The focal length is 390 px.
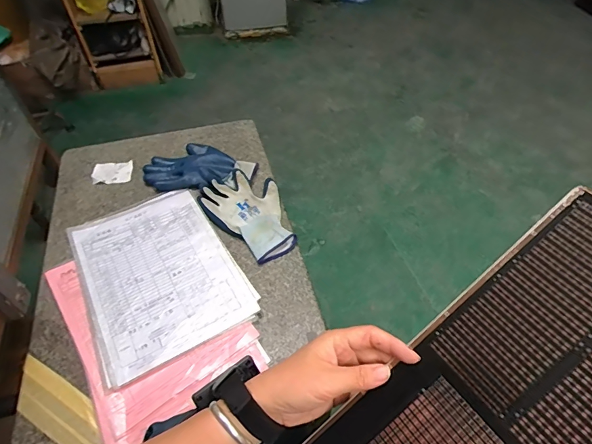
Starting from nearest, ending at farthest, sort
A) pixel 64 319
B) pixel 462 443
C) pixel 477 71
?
pixel 462 443, pixel 64 319, pixel 477 71

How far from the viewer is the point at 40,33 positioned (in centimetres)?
158.4

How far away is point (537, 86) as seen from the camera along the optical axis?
185.1cm

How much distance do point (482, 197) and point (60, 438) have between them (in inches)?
54.82

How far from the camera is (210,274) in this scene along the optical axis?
0.611 metres

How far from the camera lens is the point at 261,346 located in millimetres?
548

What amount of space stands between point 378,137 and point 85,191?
48.62 inches

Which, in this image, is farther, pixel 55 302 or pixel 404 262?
pixel 404 262

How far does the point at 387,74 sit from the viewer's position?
1975mm

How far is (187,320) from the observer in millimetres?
562

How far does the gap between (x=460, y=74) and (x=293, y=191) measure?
3.833 ft

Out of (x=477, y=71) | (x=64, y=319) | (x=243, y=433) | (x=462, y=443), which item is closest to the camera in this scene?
(x=462, y=443)

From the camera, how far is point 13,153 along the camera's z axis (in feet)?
2.066

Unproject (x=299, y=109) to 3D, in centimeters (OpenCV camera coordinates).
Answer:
(1.4, -52.8, 183.6)

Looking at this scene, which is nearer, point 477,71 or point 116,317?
point 116,317

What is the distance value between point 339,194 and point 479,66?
1351 mm

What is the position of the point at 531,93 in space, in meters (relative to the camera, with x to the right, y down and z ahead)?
(1.097, -0.598, 1.815)

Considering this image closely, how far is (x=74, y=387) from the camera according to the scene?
51.4 centimetres

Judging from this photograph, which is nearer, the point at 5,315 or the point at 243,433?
the point at 243,433

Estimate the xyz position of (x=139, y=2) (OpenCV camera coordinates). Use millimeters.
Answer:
(-645, -904, 1602)

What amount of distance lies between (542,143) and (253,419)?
169.1 centimetres

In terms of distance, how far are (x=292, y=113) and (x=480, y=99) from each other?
0.881 metres

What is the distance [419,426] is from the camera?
0.318 metres
